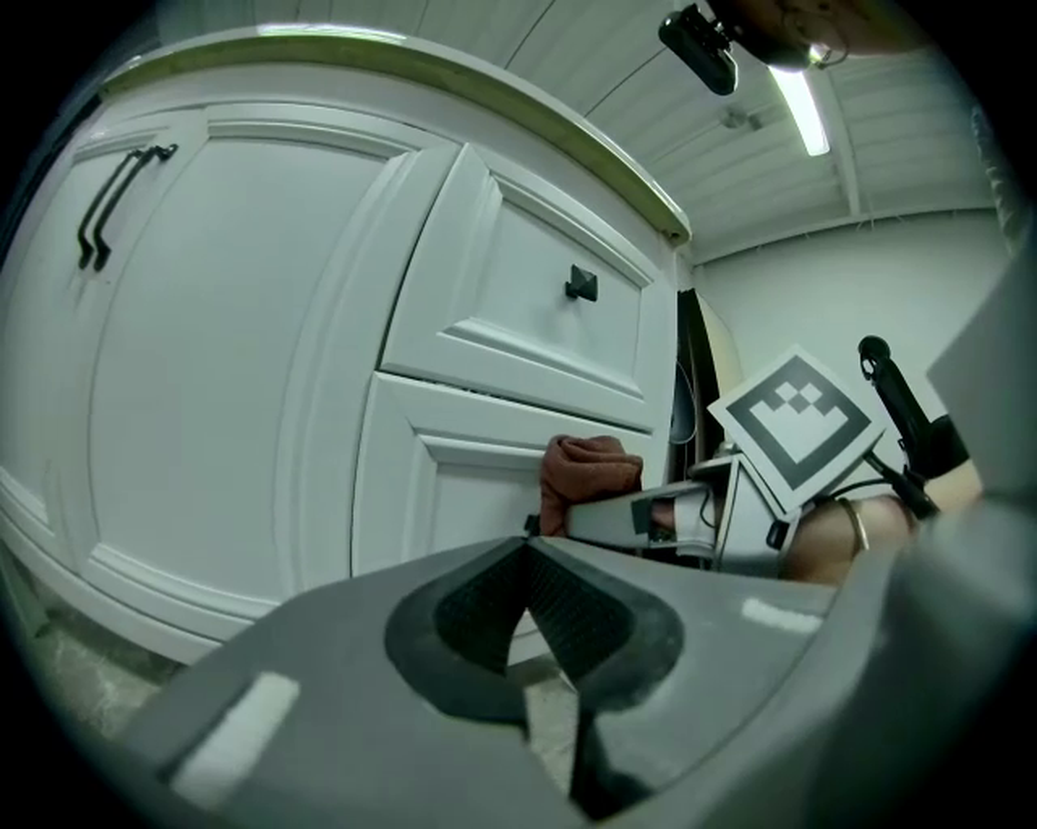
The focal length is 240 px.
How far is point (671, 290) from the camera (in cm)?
30.8
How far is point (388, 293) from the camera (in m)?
0.138
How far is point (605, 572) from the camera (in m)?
0.072
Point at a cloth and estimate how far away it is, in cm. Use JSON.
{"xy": [580, 470], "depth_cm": 15.4}
